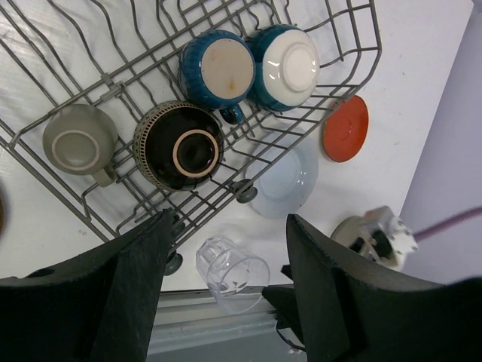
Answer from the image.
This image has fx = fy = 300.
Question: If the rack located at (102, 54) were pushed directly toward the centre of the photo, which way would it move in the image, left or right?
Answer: right

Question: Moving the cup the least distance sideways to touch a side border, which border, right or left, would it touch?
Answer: left

